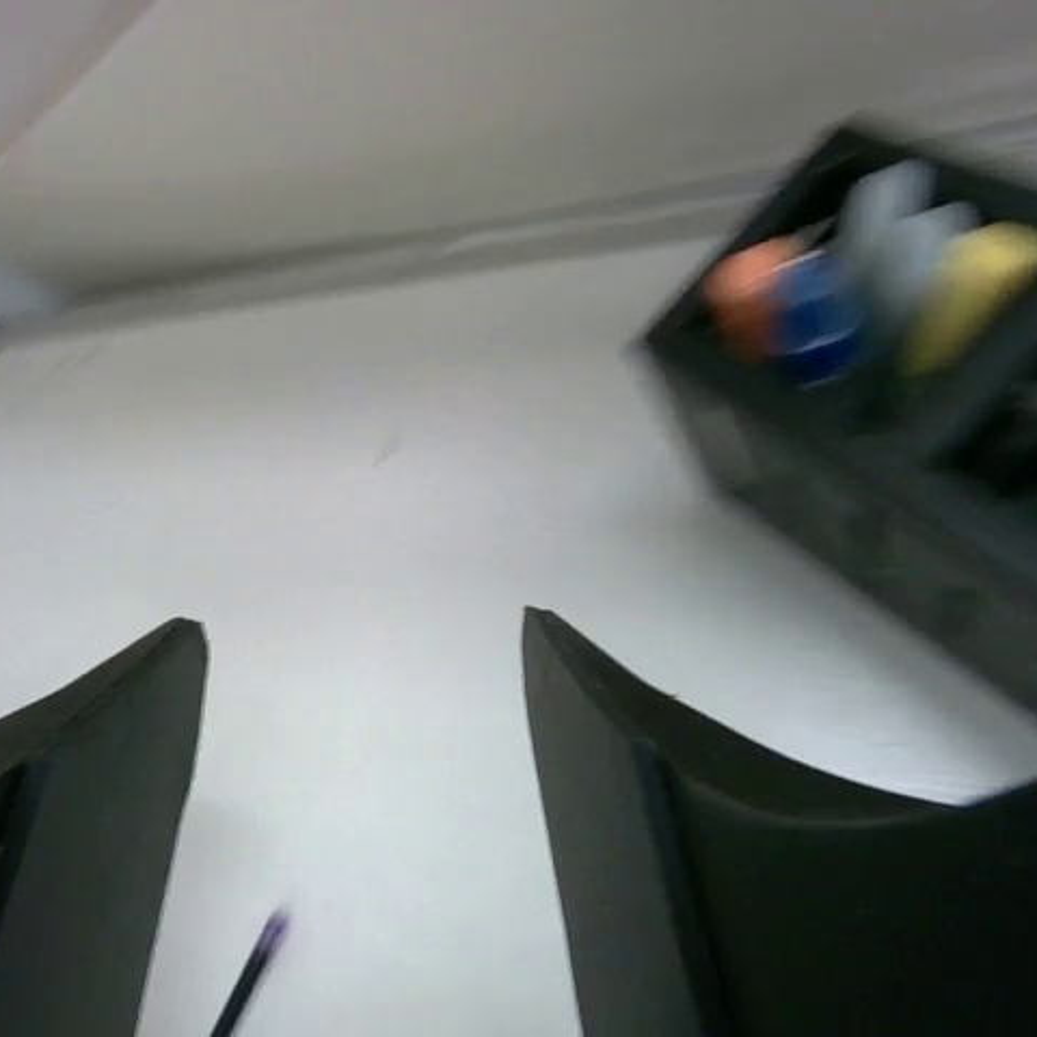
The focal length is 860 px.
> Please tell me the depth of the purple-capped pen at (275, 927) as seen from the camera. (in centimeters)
I'd estimate 43.0 cm.
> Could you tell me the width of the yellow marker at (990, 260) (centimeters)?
My estimate is 2.1 cm.
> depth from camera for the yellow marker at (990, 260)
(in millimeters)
Roughly 247 mm.
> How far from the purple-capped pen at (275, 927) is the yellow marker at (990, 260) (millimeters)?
Around 410 mm.
